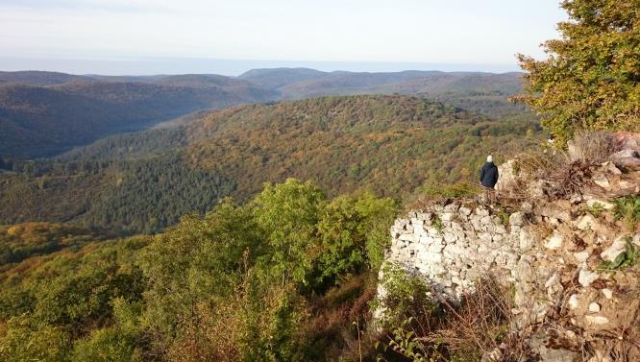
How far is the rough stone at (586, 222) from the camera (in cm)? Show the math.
Endpoints: (576, 224), (596, 224)
Physical span ≈ 31.4 cm
Apparent span = 596 - 576 = 20 px
Focal length ≈ 400 px
Distance = focal length * physical span / apparent span = 400 * 31.4 / 20 = 628.0 cm
